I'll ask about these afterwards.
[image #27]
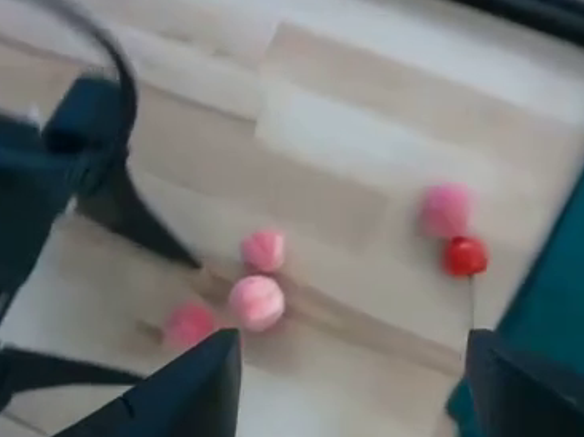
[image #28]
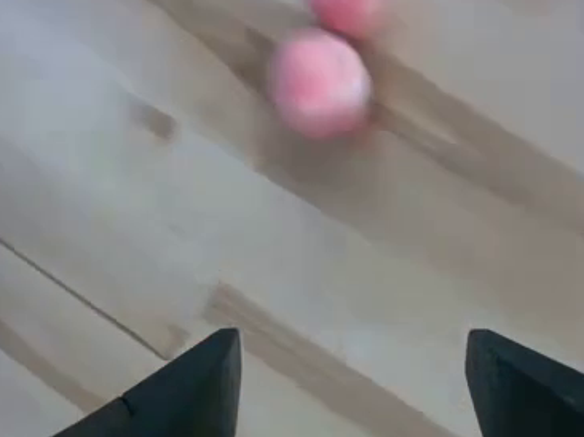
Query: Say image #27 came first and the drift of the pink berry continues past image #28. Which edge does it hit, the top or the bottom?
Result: the top
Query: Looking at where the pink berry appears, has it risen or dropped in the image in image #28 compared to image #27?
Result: risen
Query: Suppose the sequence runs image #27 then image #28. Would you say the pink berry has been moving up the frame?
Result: yes
